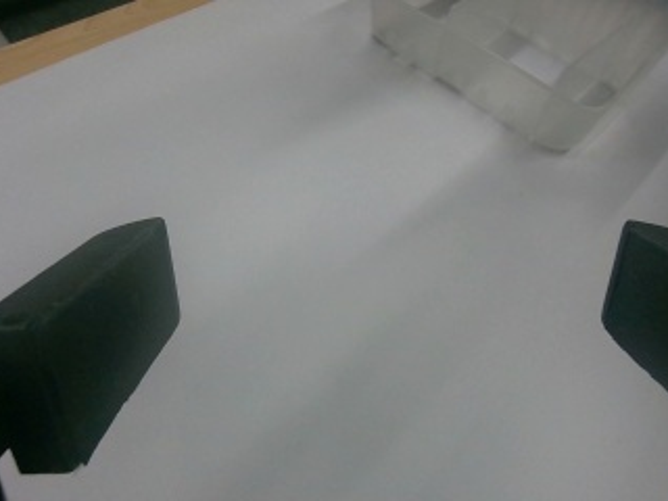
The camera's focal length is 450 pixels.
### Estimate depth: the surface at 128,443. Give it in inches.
8.8 in

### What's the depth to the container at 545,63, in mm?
413 mm

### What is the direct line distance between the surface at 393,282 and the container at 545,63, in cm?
28.7 cm

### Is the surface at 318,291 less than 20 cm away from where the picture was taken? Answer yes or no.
no

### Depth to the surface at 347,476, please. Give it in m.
0.219 m

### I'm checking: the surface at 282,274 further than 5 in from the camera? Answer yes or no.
yes

